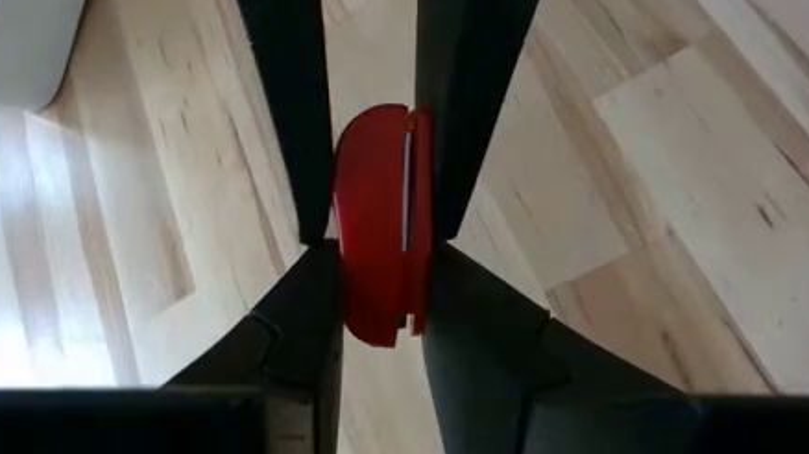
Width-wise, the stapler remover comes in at 1.5 cm.
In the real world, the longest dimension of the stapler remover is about 4.0 cm.
